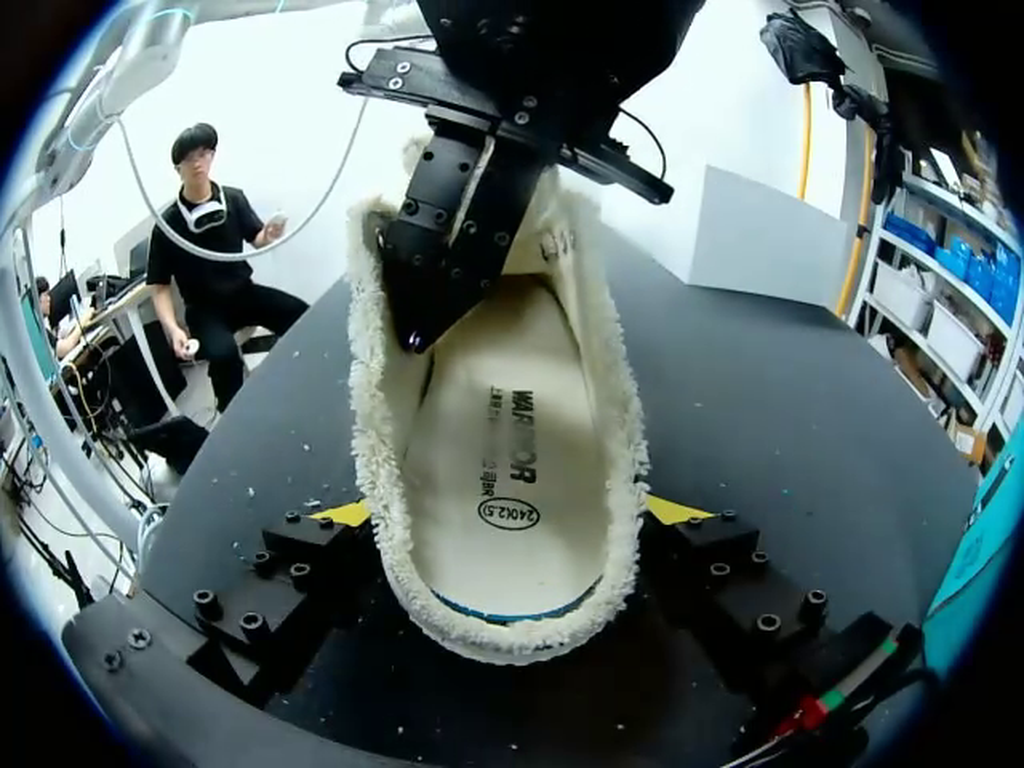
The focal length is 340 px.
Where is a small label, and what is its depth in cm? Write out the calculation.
Position in the image: (503, 512)
Edge pixels: (479, 514), (540, 514)
Size in pixels = 540 - 479 = 61 px
True size ~ 1.8 cm
Depth = focal length * true size / size in pixels = 340 * 1.8 / 61 = 10.0 cm
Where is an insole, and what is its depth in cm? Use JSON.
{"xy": [503, 472], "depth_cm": 10.7}
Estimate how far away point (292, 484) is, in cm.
12.4
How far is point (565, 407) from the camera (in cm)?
13.8
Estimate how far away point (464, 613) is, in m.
0.063
